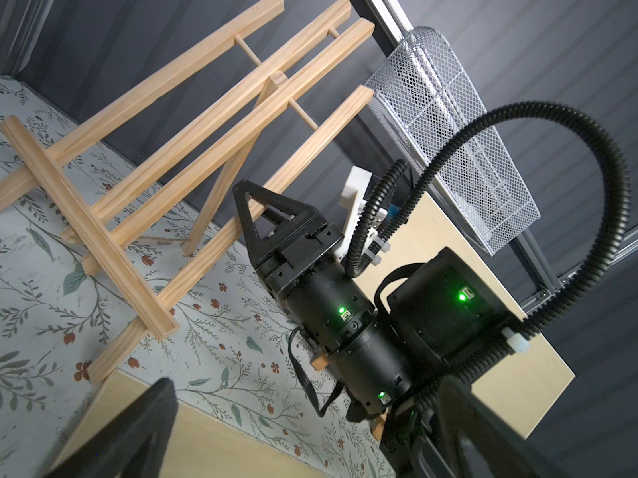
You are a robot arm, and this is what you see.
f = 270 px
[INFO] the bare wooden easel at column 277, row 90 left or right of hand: left
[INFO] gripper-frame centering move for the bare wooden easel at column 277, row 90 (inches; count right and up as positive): (-1, 4)
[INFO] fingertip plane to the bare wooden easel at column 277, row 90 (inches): 8
